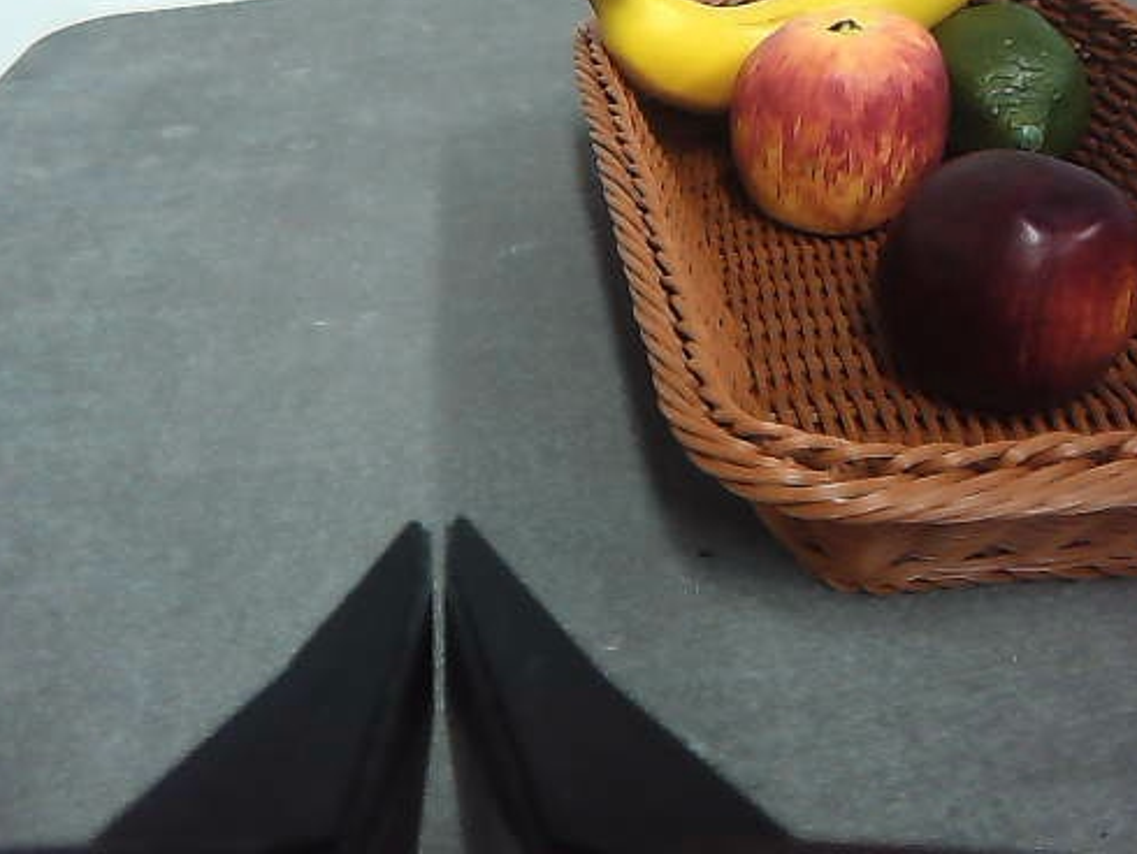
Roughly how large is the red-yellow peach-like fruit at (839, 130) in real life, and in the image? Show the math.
Actual span ≈ 7.3 cm
Edge pixels: (839, 10), (839, 233)
Apparent span = 233 − 10 = 223 px
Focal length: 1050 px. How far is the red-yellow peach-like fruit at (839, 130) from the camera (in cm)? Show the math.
Distance from the camera = focal length × actual span ÷ apparent span = 1050 × 7.3 ÷ 223 = 34.4 cm
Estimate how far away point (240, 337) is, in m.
0.372
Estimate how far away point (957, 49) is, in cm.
36.9
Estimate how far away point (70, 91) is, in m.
0.612
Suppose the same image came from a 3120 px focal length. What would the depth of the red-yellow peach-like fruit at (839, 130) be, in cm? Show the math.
Distance from the camera = focal length × actual span ÷ apparent span = 3120 × 7.3 ÷ 223 = 102.1 cm
